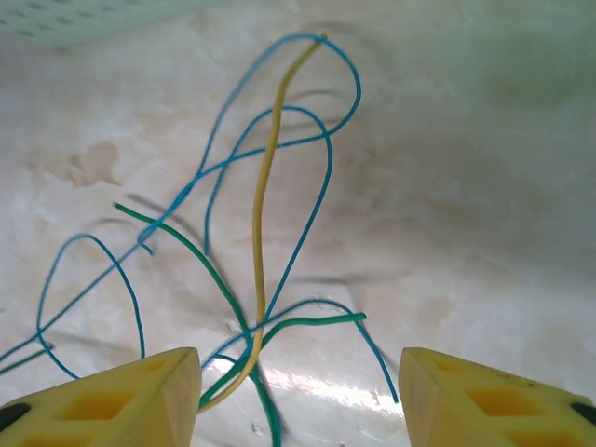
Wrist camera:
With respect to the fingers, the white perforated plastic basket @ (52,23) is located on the left.
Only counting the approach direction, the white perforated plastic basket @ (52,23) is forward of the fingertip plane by 0.151 m.
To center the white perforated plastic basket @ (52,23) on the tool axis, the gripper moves 0.129 m left and 0.086 m up.
